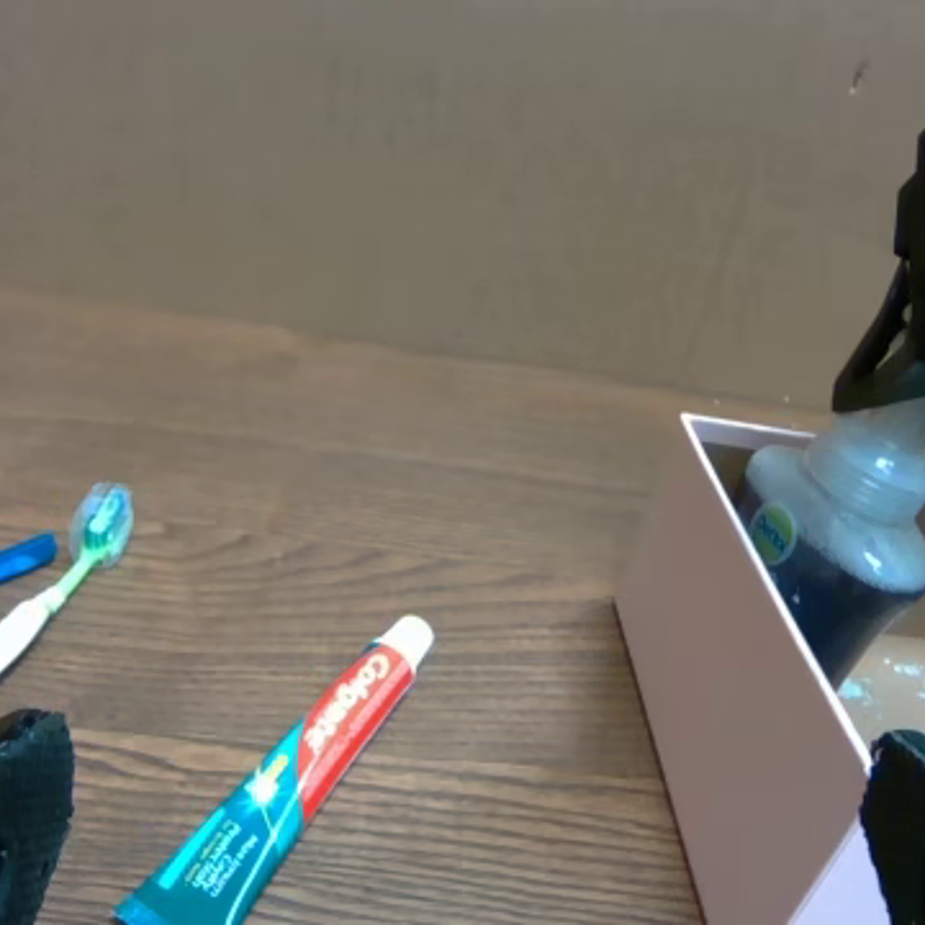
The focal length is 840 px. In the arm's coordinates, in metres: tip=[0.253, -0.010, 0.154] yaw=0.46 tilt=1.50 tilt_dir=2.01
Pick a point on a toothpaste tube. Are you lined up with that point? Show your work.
Toothpaste tube: pixel (209, 885)
Spot straight below the gripper: below the image
Offset right in the image: about -0.042 m
Offset up in the image: about 0.079 m
Image right, in the arm's axes = (cos(yaw), sin(yaw)) = (cos(0.46), sin(0.46)) = (0.896, 0.444)
Image up, in the arm's axes = (-sin(yaw), cos(yaw)) = (-0.444, 0.896)
Move = offset right * image right + offset up * image up = -0.042 * (0.896, 0.444) + 0.079 * (-0.444, 0.896) = (-0.073, 0.052) m
Goal = tip + move = (0.253, -0.010) + (-0.073, 0.052) = (0.180, 0.042) m
Length of the move = sqrt((-0.073)^2 + 0.052^2) = 0.090 m
Lined up (within 0.02 m)? 0.090 >= 0.02, so no
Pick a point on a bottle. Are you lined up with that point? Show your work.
Bottle: pixel (831, 502)
Spot straight below the gripper: below the image
Offset right in the image: about 0.138 m
Offset up in the image: about 0.174 m
Image right, in the arm's axes = (cos(yaw), sin(yaw)) = (cos(0.46), sin(0.46)) = (0.896, 0.444)
Image up, in the arm's axes = (-sin(yaw), cos(yaw)) = (-0.444, 0.896)
Move = offset right * image right + offset up * image up = 0.138 * (0.896, 0.444) + 0.174 * (-0.444, 0.896) = (0.046, 0.217) m
Goal = tip + move = (0.253, -0.010) + (0.046, 0.217) = (0.299, 0.207) m
Length of the move = sqrt(0.046^2 + 0.217^2) = 0.222 m
Lined up (within 0.02 m)? 0.222 >= 0.02, so no
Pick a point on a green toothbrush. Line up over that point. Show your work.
Green toothbrush: pixel (98, 530)
Spot straight below the gripper: below the image
Offset right in the image: about -0.126 m
Offset up in the image: about 0.222 m
Image right, in the arm's axes = (cos(yaw), sin(yaw)) = (cos(0.46), sin(0.46)) = (0.896, 0.444)
Image up, in the arm's axes = (-sin(yaw), cos(yaw)) = (-0.444, 0.896)
Move = offset right * image right + offset up * image up = -0.126 * (0.896, 0.444) + 0.222 * (-0.444, 0.896) = (-0.211, 0.143) m
Goal = tip + move = (0.253, -0.010) + (-0.211, 0.143) = (0.042, 0.133) m
Length of the move = sqrt((-0.211)^2 + 0.143^2) = 0.255 m
Lined up before the move (within 0.02 m)? 0.255 >= 0.02, so no
